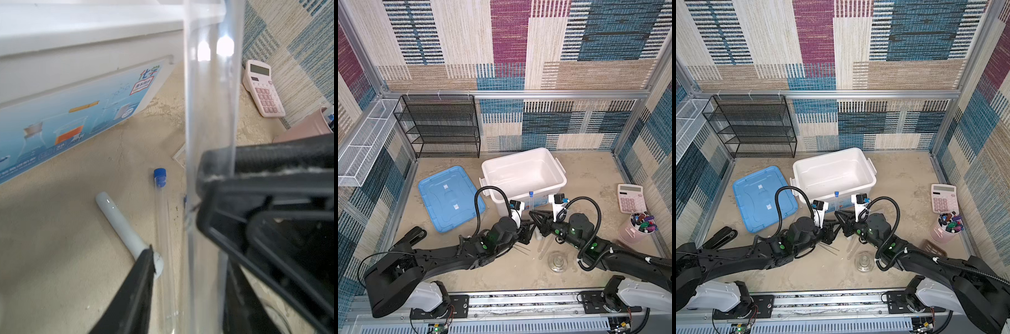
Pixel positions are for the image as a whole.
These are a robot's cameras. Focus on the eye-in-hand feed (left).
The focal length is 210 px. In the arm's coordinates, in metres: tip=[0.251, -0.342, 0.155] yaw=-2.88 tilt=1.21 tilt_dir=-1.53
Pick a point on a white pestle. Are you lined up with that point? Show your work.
White pestle: at (122, 230)
Going straight down, the gripper lands at: (107, 293)
Error right in the image ≈ 0.002 m
Error up in the image ≈ 0.050 m
Image right, in the arm's axes = (cos(yaw), sin(yaw)) = (cos(-2.88), sin(-2.88)) = (-0.966, -0.259)
Image up, in the arm's axes = (-sin(yaw), cos(yaw)) = (0.259, -0.966)
Move = error right × image right + error up × image up = 0.002 × (-0.966, -0.259) + 0.050 × (0.259, -0.966) = (0.011, -0.049) m
New position = tip + move = (0.251, -0.342) + (0.011, -0.049) = (0.262, -0.391) m
Length of the move = √(0.011² + (-0.049)²) = 0.050 m
Lined up (within 0.02 m)? 0.050 ≥ 0.02, so no
